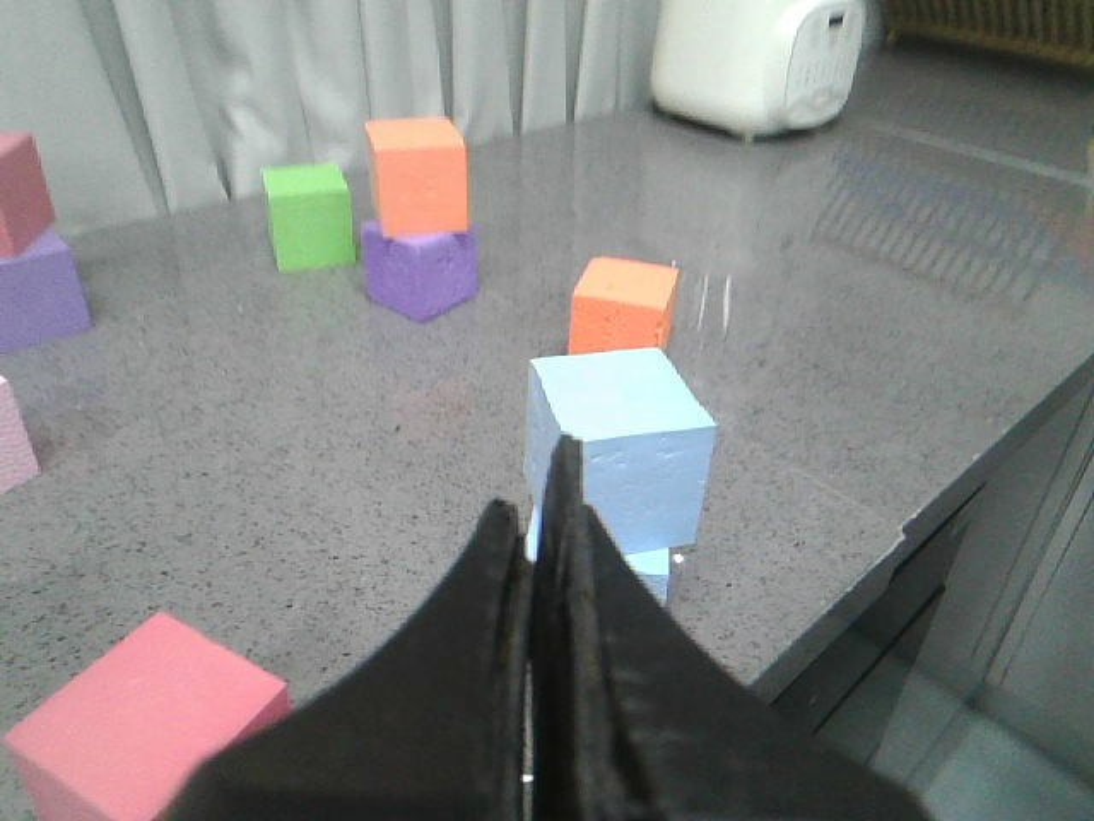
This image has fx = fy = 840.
Depth estimate for the green cube near (305, 195), please. Measure in cm. Use a full sentence. -> The green cube near (305, 195) appears at a camera distance of 63.6cm.
the green cube near (305, 195), width
Measure in cm. Use a full sentence. -> Edge to edge, the green cube near (305, 195) spans 6.1cm.
